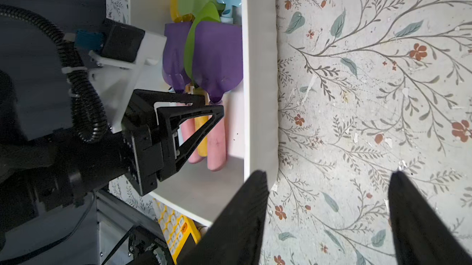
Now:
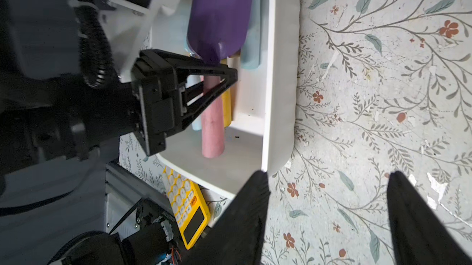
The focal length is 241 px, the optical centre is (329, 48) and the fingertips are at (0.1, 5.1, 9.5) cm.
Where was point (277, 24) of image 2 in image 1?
[251, 53]
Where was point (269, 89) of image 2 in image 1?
[248, 116]
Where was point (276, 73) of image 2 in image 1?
[254, 101]
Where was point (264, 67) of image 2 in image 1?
[242, 95]
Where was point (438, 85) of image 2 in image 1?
[411, 107]
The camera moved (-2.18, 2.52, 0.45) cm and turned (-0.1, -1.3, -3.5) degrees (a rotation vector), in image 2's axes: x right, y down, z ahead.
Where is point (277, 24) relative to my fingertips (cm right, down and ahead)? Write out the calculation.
Same point in image 1: (251, 53)
Lens distortion: small, but non-square pixels can throw off triangulation
Estimated depth ≈ 24.5 cm
Right of the camera = (x − centre x) × depth ÷ focal length = (277 − 329) × 24.5 ÷ 241 = -5.3 cm
Down from the camera = (y − centre y) × depth ÷ focal length = (24 − 48) × 24.5 ÷ 241 = -2.4 cm
From the fingertips = (right, down, depth) − fingertips = (-5.3, -2.4, 24.5) − (0.1, 5.1, 9.5) = (-5.4, -7.5, 15.0) cm
Would closing now pinch that exact spot? no
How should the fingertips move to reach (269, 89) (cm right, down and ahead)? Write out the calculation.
Same point in image 1: (248, 116)
Lens distortion: small, but non-square pixels can throw off triangulation
Estimated depth ≈ 24.2 cm
Right of the camera ≈ -6.0 cm
Down from the camera ≈ 3.9 cm
From the fingertips = (right, down, depth) − fingertips = (-6.0, 3.9, 24.2) − (0.1, 5.1, 9.5) = (-6.1, -1.2, 14.7) cm
Would closing now pinch that exact spot? no
